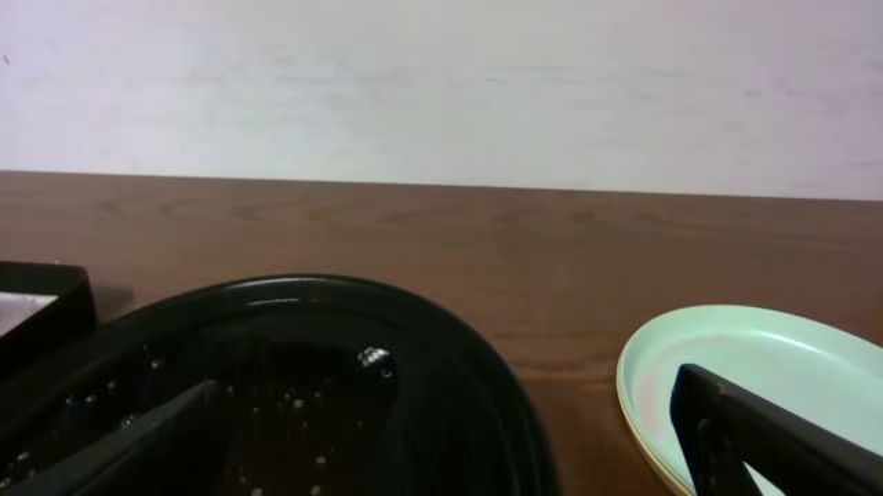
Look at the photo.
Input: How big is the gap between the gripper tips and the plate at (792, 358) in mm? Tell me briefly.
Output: About 338 millimetres straight-line.
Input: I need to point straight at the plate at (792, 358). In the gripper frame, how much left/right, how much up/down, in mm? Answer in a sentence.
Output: The gripper should go 251 millimetres to the right and 133 millimetres down.
